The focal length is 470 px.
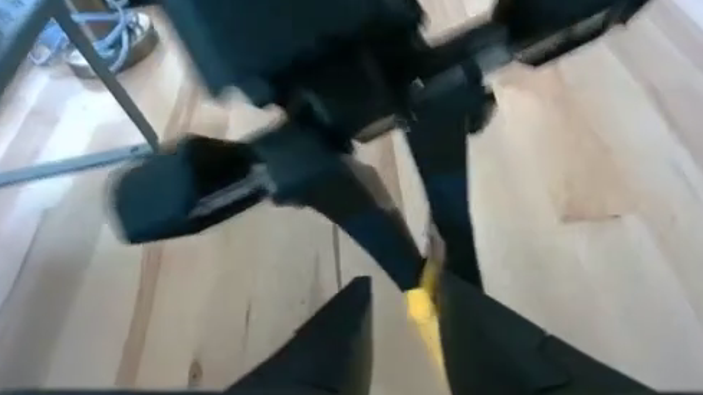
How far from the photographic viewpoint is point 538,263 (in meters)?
0.247

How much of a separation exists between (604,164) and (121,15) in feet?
1.569

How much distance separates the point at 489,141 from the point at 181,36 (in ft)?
0.834

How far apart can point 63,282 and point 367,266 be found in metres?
0.207

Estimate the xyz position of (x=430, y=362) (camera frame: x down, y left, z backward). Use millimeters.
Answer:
(81, -39, -224)

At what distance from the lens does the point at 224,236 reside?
1.015ft

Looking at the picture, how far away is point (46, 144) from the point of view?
427 mm

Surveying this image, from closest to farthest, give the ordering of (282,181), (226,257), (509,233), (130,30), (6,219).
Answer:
(282,181) < (509,233) < (226,257) < (6,219) < (130,30)

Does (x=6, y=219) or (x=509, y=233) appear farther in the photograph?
(x=6, y=219)

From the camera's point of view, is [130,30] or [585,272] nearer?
[585,272]

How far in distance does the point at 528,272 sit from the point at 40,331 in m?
0.295

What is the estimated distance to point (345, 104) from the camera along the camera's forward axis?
0.137m

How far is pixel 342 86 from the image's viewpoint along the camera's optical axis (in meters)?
0.135

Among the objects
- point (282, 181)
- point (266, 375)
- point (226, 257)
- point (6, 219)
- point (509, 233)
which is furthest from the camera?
point (6, 219)

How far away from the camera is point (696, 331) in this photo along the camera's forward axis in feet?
0.680

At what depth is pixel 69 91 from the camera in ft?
1.589

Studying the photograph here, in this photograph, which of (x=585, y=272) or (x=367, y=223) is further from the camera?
(x=585, y=272)

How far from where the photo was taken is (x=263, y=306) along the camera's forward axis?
0.266 m

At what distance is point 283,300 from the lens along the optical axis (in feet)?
0.872

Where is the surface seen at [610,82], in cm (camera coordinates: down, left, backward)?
(-8.3, -18.6, -33.0)

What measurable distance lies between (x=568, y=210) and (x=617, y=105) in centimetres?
10.2

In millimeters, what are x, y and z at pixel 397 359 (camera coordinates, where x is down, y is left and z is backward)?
(81, -23, -228)

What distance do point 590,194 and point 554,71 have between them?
0.407 feet
